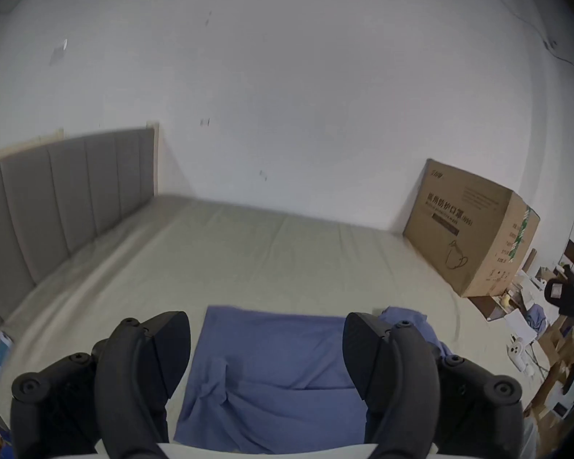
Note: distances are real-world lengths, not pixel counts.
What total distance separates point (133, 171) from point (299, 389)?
3.155 ft

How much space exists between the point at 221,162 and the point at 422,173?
3.775 feet

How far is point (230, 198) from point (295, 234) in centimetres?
41.7

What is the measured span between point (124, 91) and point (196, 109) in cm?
48.7

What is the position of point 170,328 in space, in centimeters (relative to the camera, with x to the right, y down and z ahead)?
(-5.4, 4.8, 8.0)

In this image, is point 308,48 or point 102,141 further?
point 308,48

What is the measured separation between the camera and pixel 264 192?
1.050m

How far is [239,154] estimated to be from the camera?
37.52 inches

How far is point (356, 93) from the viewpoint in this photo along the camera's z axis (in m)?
0.843

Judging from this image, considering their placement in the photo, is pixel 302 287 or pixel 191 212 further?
pixel 191 212

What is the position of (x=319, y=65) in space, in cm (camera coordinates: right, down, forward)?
(17.6, -77.7, 77.2)

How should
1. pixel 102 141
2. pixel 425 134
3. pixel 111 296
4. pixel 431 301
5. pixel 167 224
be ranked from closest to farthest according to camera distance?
pixel 111 296 → pixel 102 141 → pixel 431 301 → pixel 167 224 → pixel 425 134

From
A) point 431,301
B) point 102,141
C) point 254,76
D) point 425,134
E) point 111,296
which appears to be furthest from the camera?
point 425,134

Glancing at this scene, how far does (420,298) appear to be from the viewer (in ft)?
2.029

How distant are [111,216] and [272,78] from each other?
928 mm

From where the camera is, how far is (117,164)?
577 mm

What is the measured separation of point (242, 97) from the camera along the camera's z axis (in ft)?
2.719

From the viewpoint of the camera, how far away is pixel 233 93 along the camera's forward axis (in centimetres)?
81.3

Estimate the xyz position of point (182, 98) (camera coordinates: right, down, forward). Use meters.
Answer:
(-0.503, -0.652, 0.793)

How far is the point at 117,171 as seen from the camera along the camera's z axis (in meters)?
0.585

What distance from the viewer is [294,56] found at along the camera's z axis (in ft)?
2.448

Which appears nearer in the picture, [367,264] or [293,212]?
[367,264]

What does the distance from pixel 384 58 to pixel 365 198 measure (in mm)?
785
